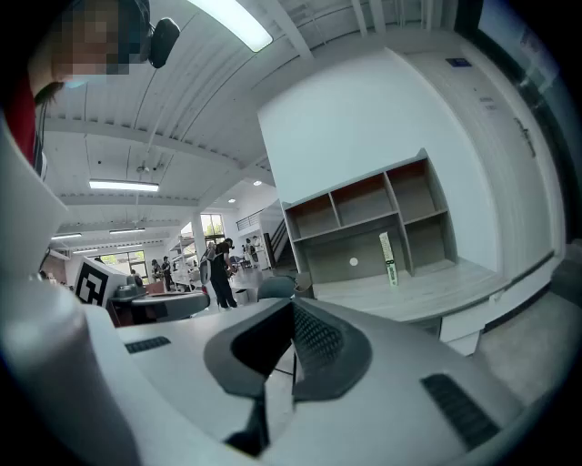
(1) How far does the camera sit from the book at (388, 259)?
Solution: Measured from the camera, the book at (388, 259) is 0.539 m away.
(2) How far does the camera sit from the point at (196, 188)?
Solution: Measured from the camera, the point at (196, 188) is 2.864 m away.
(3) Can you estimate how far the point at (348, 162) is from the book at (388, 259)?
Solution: The vector from the book at (388, 259) to the point at (348, 162) has a length of 0.593 m.
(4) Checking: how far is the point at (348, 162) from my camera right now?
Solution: The distance from the camera to the point at (348, 162) is 0.754 m.
